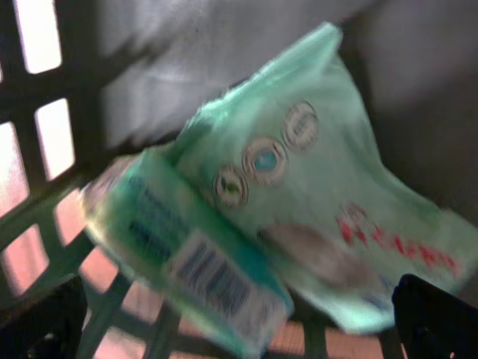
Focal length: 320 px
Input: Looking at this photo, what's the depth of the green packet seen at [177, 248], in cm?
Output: The depth is 9.3 centimetres.
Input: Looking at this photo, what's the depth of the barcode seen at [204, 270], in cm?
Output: The depth is 9.7 centimetres.
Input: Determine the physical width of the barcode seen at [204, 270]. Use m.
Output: Somewhere near 0.014 metres.
